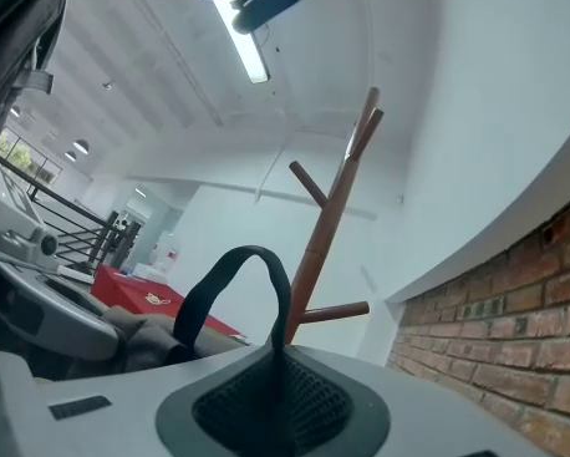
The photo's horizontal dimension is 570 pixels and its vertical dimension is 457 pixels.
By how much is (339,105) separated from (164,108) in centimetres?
333.3

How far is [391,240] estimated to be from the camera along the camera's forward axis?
1.414 m

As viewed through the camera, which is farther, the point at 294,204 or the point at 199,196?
the point at 199,196

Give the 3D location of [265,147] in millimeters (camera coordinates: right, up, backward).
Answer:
(-243, 1044, -2382)

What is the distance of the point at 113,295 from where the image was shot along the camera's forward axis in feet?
3.240

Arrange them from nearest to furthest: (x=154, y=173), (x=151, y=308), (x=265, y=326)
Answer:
(x=151, y=308) < (x=265, y=326) < (x=154, y=173)

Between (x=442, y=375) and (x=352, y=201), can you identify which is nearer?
(x=442, y=375)

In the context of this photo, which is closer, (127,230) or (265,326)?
(265,326)

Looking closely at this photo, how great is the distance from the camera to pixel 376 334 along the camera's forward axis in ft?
3.403

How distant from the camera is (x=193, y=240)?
78.84 inches

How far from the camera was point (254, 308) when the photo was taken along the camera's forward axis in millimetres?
1440

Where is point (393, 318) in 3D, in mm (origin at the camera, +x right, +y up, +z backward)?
(724, -568, -1049)

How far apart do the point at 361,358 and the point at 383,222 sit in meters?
1.079

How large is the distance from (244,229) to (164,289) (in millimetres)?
1005

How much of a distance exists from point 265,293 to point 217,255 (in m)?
0.669

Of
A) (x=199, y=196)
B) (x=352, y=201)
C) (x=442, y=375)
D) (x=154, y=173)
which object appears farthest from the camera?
(x=154, y=173)

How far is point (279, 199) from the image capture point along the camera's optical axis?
6.320 ft

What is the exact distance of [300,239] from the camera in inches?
64.87

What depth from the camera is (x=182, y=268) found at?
186.3cm

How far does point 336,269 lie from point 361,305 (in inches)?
49.90

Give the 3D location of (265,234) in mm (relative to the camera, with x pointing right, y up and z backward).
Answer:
(-181, -56, -1769)

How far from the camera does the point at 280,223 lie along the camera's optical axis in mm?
1789

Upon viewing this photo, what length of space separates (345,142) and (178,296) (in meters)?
2.410
